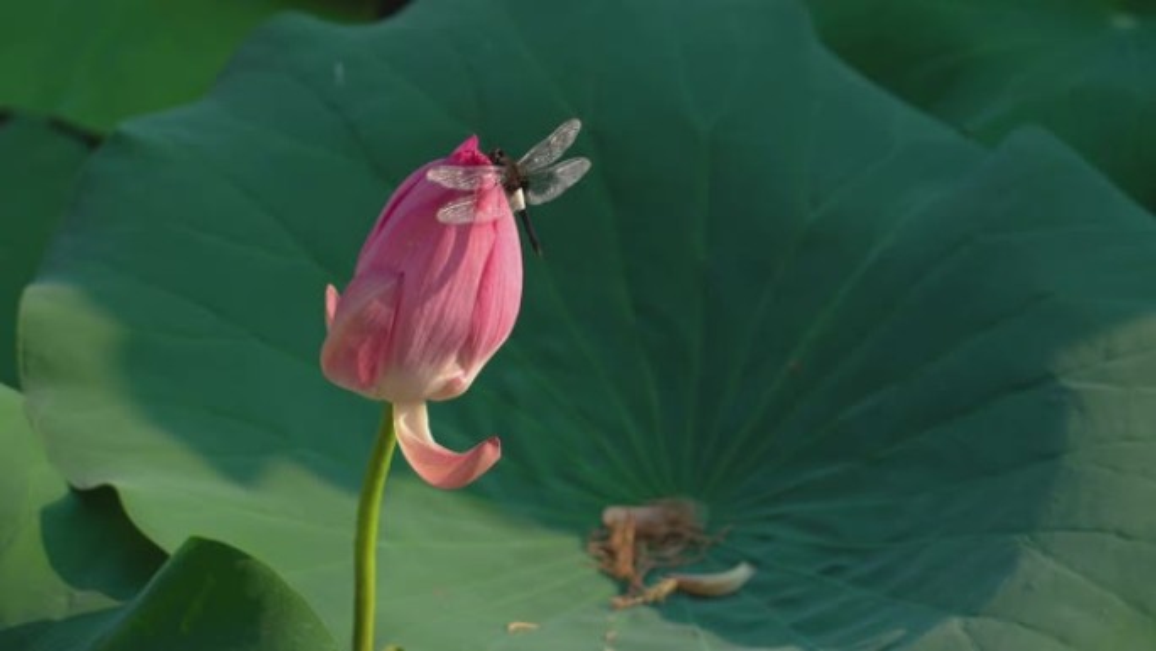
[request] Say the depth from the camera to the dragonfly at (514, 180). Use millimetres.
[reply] The depth of the dragonfly at (514, 180) is 1205 millimetres.
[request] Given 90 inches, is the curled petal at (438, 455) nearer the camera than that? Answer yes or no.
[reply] Yes.
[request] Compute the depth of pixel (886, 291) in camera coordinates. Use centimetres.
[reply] The depth of pixel (886, 291) is 164.7 centimetres.
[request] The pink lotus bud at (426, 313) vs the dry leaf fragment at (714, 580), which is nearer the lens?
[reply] The nearer to the camera, of the pink lotus bud at (426, 313) and the dry leaf fragment at (714, 580), is the pink lotus bud.
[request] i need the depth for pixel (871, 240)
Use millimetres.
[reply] Relative to the camera, pixel (871, 240) sits at a depth of 1681 millimetres.
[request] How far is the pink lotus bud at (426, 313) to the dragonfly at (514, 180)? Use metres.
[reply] The dragonfly at (514, 180) lies at a distance from the pink lotus bud at (426, 313) of about 0.070 metres.
